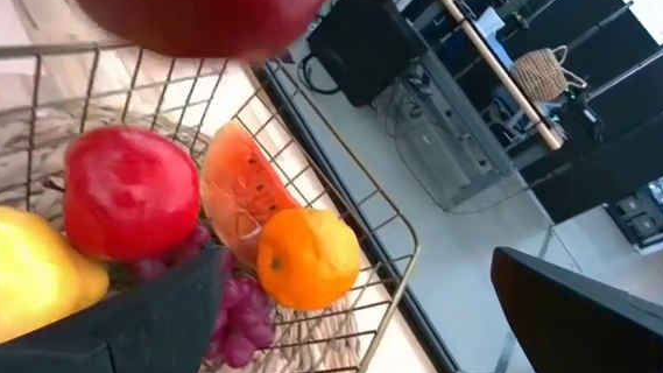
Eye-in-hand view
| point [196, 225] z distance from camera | 0.25 metres |
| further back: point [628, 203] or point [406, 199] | Point [628, 203] |
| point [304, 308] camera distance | 0.26 metres |
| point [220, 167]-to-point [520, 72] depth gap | 2.03 metres |
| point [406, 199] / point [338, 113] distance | 0.71 metres |
